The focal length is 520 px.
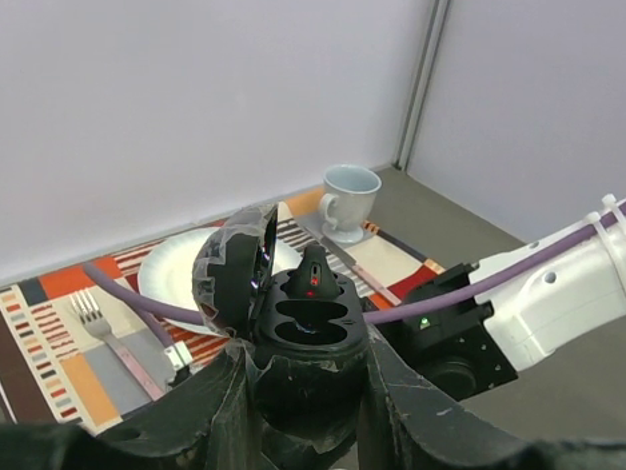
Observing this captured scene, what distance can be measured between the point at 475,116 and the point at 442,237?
25.4 cm

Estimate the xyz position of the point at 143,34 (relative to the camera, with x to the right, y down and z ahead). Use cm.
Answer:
(-20.3, -24.0, 63.5)

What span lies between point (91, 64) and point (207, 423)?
0.628 m

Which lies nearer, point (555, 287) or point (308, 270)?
point (308, 270)

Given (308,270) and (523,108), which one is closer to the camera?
(308,270)

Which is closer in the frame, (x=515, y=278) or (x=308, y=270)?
(x=308, y=270)

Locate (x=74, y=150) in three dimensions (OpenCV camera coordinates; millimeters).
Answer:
(-295, -104, 644)

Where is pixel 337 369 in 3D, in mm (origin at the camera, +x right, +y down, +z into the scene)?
(5, 27, 103)

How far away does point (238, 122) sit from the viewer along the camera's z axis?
31.16 inches

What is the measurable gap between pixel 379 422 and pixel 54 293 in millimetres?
629

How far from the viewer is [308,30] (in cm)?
79.7

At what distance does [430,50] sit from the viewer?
975 millimetres

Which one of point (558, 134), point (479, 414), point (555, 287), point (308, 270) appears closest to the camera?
point (308, 270)

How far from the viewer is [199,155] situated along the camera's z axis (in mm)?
774

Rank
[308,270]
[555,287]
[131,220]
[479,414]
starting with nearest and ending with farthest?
[308,270] < [555,287] < [479,414] < [131,220]

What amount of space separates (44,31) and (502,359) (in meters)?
0.556

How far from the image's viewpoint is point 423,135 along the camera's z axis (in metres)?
1.058

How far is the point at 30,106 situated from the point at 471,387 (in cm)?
55.1

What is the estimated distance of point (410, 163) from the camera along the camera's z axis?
3.630ft

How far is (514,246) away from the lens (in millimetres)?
862

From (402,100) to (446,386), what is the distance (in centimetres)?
79.4

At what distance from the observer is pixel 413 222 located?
2.889 feet

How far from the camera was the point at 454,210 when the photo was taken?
3.068 feet
